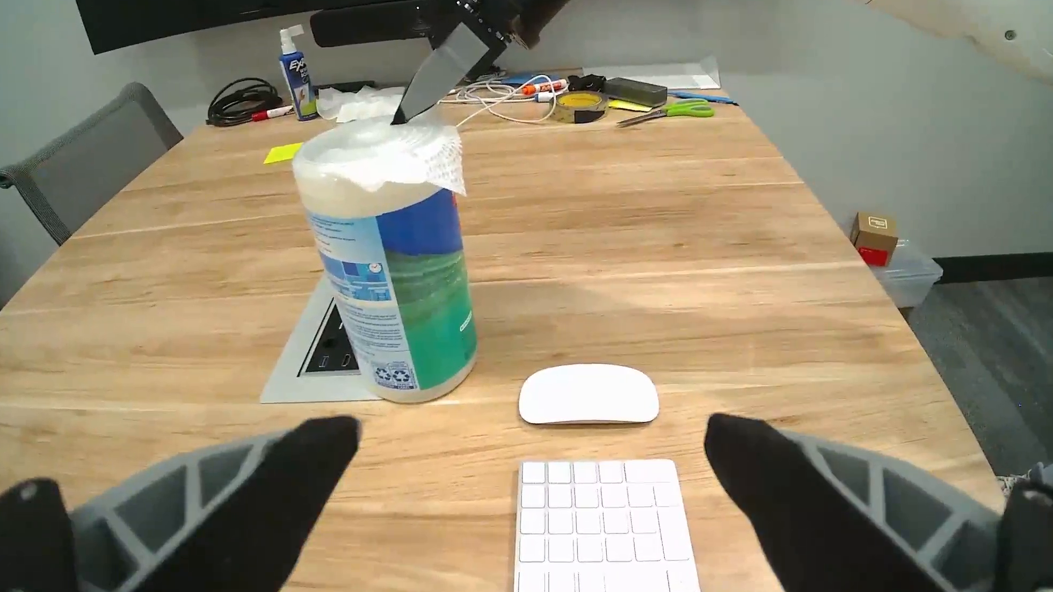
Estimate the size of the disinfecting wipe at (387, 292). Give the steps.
Real size ≈ 22.5 cm
Edges: (373, 119), (397, 400)
Size in pixels = sqrt((397 - 373)^2 + (400 - 119)^2) = 282 px
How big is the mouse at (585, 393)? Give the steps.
Real size ≈ 11.2 cm
Edges: (519, 394), (656, 392)
Size in pixels = sqrt((656 - 519)^2 + (394 - 392)^2) = 137 px
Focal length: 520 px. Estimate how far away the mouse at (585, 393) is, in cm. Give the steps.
Depth = focal length * real size / size in pixels = 520 * 11.2 / 137 = 42.5 cm
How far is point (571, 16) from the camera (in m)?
1.168
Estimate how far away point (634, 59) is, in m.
1.228
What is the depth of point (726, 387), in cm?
43.4
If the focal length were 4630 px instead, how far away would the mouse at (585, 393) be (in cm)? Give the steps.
Depth = focal length * real size / size in pixels = 4630 * 11.2 / 137 = 378.5 cm
